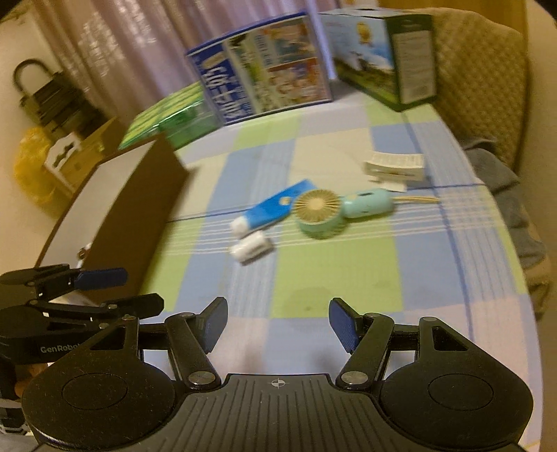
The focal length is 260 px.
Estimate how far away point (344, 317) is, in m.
0.108
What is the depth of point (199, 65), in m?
0.468
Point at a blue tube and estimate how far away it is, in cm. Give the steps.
Pixel: (275, 208)
Edges: (232, 231), (315, 186)
Size in the image = √((315 - 232)² + (231 - 186)²) = 94 px
Real size ≈ 14.2 cm
Distance = focal length · real size / size in the image = 260 · 14.2 / 94 = 39.3 cm
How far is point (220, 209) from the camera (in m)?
0.434
